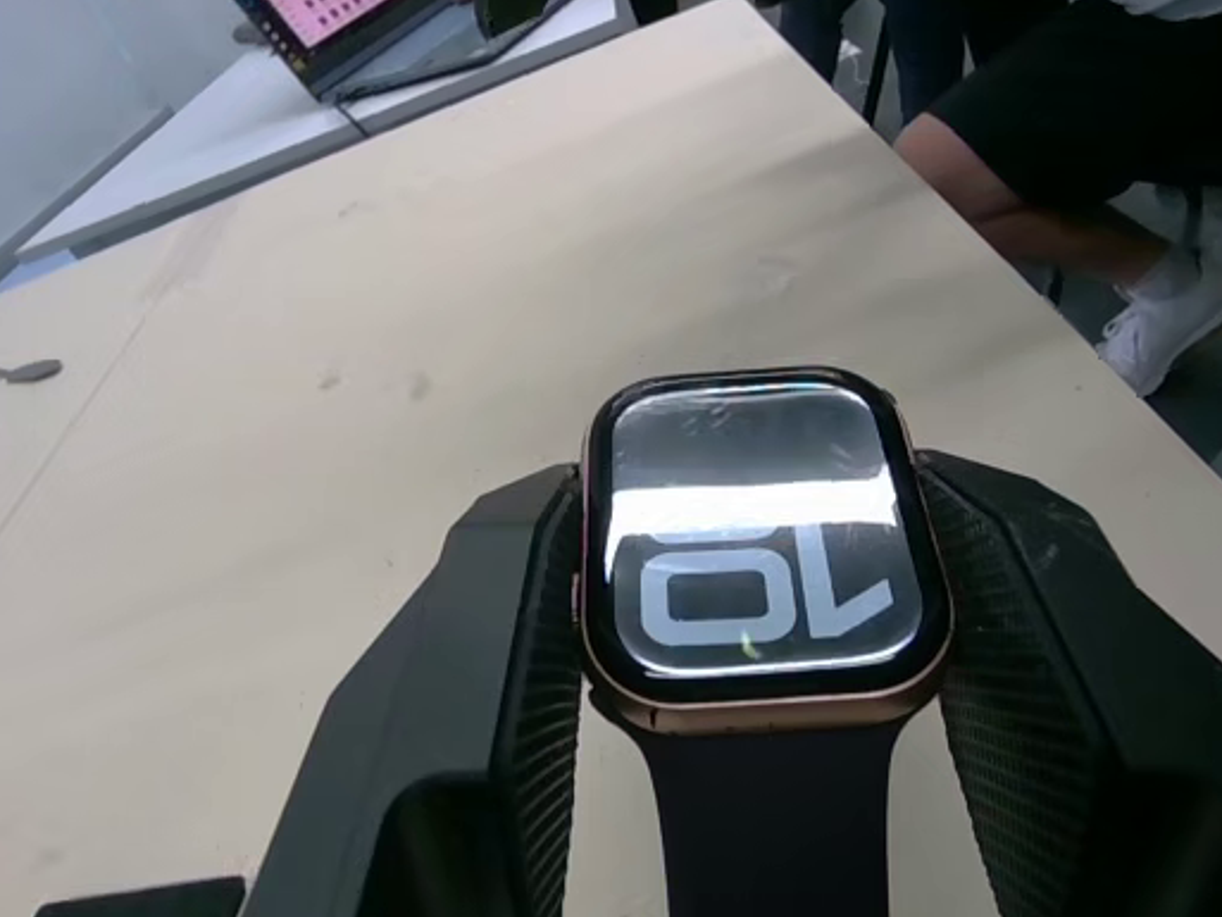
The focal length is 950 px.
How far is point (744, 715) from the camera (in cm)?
8.1
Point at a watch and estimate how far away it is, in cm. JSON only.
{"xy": [765, 618], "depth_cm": 8.4}
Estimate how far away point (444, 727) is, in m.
0.06
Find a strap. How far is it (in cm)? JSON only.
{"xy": [770, 820], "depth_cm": 8.3}
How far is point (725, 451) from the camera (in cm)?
10.0
